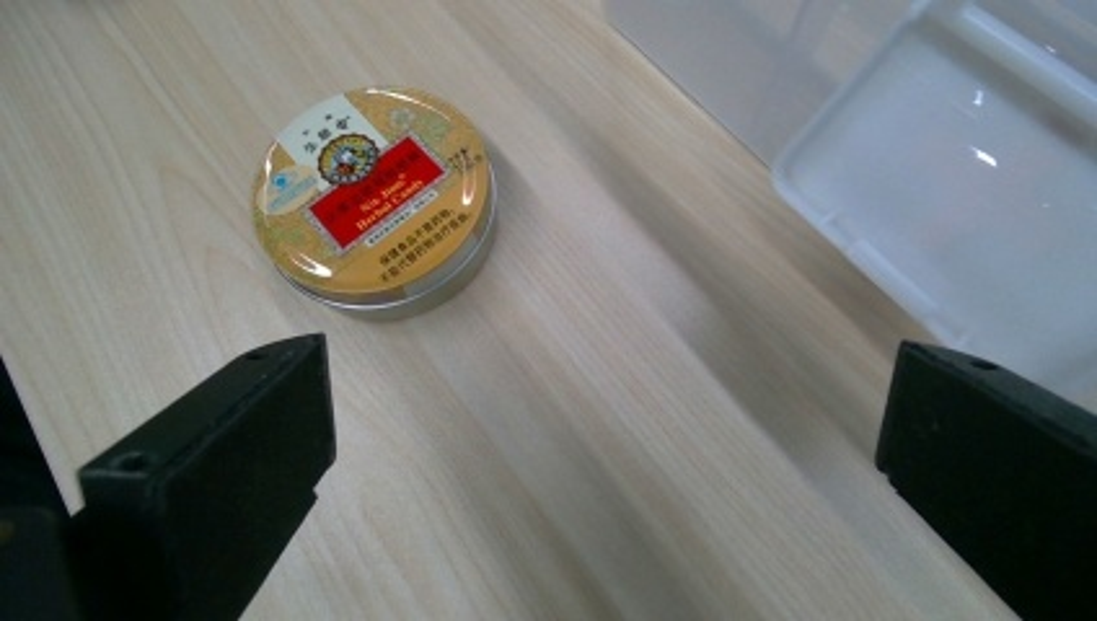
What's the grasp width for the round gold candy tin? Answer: approx. 69 millimeters
